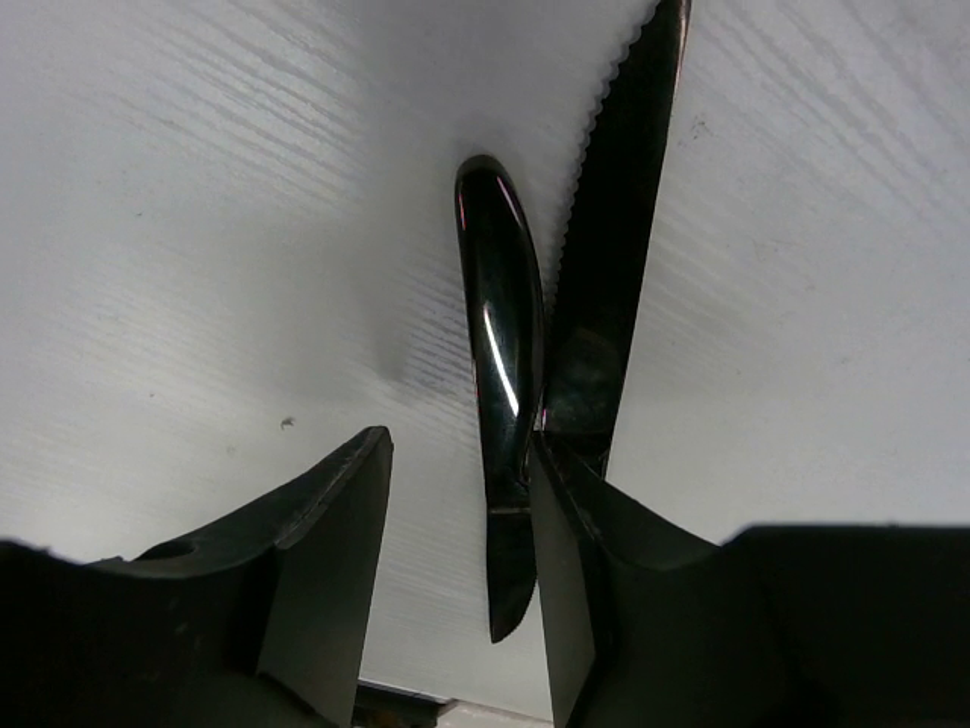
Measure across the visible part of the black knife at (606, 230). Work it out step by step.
Physical size ~ 1.7 cm
Endpoints: (569, 224), (649, 238)
Size in the image = sqrt((649 - 569)**2 + (238 - 224)**2) = 81 px
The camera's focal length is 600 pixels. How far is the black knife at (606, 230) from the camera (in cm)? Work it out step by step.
Distance from the camera = focal length * physical size / size in the image = 600 * 1.7 / 81 = 12.6 cm
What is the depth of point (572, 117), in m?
0.107
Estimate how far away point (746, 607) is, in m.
0.037
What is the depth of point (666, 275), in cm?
13.0
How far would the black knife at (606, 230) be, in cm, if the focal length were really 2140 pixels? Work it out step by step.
Distance from the camera = focal length * physical size / size in the image = 2140 * 1.7 / 81 = 44.9 cm
